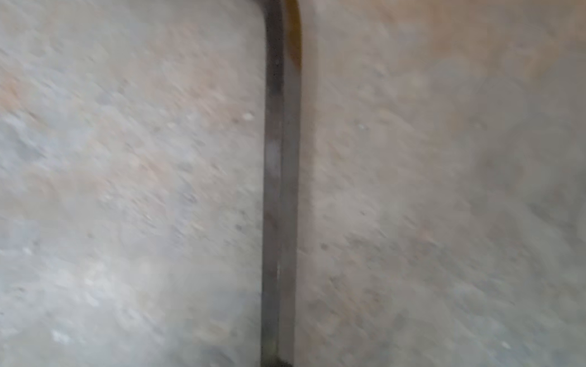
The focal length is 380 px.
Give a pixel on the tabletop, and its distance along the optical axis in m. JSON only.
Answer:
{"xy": [567, 175], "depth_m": 0.097}

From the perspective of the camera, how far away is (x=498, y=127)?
0.095 metres

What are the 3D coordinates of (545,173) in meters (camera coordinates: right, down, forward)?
(0.063, -0.002, 0.097)

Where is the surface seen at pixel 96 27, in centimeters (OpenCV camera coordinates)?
(-4.7, -3.5, 8.7)

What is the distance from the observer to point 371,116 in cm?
9.3

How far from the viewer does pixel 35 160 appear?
3.57 inches

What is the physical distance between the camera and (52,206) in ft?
0.303

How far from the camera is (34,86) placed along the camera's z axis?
88 mm

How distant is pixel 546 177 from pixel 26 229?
0.132 metres

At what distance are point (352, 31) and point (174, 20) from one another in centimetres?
4.3

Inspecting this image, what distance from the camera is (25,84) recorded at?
8.8cm

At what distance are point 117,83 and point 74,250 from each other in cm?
4.1

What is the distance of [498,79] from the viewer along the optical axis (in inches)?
3.68

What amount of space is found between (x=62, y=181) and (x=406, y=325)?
9.5 cm

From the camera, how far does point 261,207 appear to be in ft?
0.311
